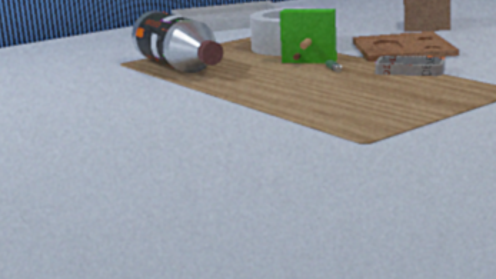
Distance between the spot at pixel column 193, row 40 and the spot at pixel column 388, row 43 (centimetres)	28.7
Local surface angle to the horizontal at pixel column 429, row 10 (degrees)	90
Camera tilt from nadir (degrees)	71
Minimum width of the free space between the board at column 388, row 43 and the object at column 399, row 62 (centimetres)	2.8
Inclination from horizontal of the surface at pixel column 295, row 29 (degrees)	90
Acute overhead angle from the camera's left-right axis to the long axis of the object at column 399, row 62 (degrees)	20
